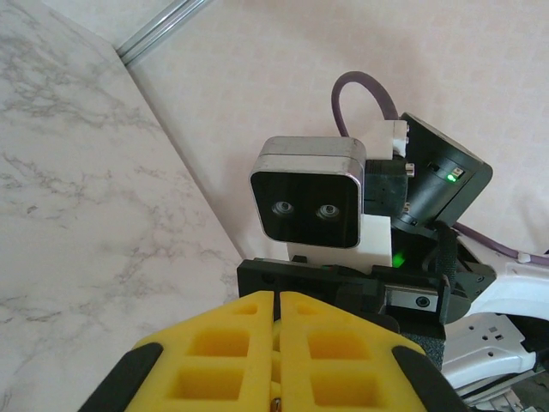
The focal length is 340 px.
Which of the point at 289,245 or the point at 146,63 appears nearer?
the point at 289,245

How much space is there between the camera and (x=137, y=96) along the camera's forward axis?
2.340ft

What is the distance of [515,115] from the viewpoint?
25.96 inches

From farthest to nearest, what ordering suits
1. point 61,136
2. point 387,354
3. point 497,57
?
point 497,57, point 61,136, point 387,354

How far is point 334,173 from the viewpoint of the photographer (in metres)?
0.115

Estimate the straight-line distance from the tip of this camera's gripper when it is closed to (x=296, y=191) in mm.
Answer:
46

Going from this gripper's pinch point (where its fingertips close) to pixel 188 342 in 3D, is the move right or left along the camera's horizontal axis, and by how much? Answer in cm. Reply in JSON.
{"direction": "left", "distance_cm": 1.7}

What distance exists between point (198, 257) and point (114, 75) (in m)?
0.412

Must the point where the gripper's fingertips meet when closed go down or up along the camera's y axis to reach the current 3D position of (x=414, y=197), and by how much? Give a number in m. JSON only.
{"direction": "up", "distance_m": 0.034}

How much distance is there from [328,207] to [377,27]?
0.703m

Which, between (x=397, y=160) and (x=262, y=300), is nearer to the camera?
(x=262, y=300)

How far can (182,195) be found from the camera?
637 mm

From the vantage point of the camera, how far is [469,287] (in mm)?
247

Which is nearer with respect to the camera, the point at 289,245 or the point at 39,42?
the point at 289,245

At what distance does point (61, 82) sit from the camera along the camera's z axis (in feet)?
1.593

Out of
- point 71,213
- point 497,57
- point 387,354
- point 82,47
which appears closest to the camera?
point 387,354

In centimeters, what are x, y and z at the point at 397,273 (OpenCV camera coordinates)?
(5.9, 3.2, 15.8)

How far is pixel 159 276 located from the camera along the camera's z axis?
43.8 centimetres

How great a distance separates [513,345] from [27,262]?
50.9 centimetres

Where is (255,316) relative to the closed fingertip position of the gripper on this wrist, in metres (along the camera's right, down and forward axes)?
(-0.005, -0.005, -0.020)

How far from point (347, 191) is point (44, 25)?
2.093ft

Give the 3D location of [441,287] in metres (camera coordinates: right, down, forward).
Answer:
(0.076, 0.038, 0.150)

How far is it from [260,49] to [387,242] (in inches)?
27.35

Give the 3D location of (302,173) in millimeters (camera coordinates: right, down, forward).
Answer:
(10, -11, 118)

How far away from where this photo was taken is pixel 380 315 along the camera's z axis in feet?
0.441

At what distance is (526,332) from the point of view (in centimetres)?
38.6

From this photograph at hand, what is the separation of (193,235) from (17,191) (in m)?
0.295
